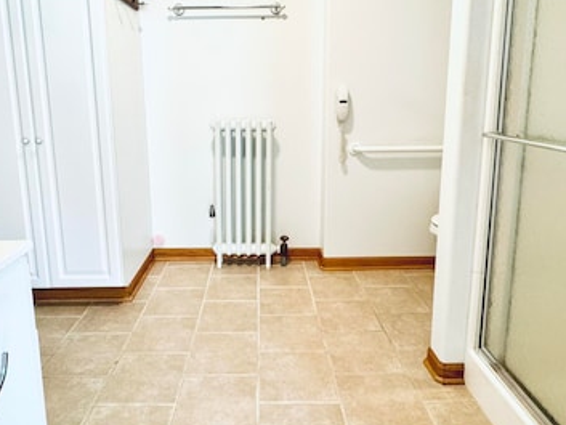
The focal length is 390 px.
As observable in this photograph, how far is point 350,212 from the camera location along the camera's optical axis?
259 centimetres

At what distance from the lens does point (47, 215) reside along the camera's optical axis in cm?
201

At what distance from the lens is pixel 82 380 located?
5.42 feet

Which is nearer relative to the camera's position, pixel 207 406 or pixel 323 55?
pixel 207 406

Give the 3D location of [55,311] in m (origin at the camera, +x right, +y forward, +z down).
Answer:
(-1.24, 2.13, 0.52)

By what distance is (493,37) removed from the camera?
4.38ft

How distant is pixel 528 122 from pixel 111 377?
184 centimetres

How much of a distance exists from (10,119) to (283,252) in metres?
1.78

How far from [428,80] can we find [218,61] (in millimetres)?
1319

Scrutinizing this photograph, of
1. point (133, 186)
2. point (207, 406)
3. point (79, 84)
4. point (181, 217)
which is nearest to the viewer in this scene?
point (207, 406)

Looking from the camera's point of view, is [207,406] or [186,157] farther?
[186,157]

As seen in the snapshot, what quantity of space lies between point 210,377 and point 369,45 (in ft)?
6.47

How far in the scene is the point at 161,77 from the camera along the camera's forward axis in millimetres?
2408

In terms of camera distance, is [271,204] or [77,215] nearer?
[77,215]

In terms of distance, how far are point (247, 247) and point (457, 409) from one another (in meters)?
1.47

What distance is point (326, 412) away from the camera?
154cm

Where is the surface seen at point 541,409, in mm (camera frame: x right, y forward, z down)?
(788, 1354, 591)

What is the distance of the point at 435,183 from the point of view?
2.59 metres

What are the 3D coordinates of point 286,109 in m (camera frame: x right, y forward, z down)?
(0.01, 2.52, -0.69)

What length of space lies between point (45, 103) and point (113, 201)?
1.94 ft

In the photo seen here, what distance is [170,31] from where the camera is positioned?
233 centimetres

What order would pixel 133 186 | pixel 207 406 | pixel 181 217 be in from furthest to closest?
pixel 181 217, pixel 133 186, pixel 207 406

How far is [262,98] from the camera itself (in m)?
2.49
